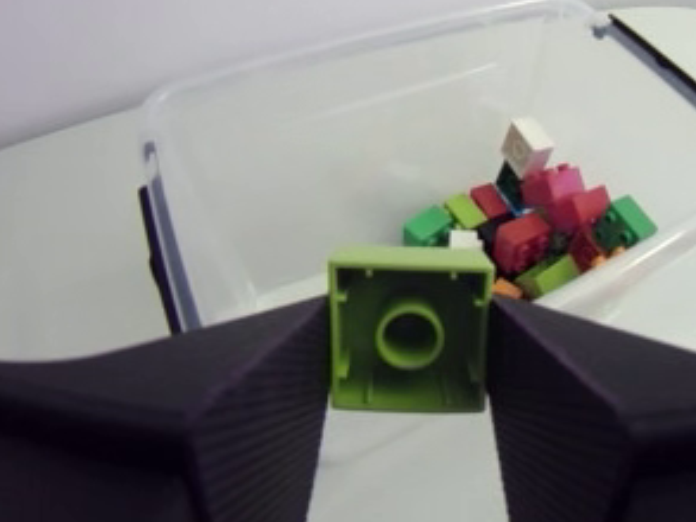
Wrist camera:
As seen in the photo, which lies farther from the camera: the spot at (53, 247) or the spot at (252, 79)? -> spot at (53, 247)
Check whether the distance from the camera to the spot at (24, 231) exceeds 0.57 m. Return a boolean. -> false
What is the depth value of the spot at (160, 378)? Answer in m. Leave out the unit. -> 0.056
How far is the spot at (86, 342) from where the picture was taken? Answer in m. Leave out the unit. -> 0.371
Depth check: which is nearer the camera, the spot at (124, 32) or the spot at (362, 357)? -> spot at (362, 357)
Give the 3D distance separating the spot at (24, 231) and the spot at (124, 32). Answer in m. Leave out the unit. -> 0.210
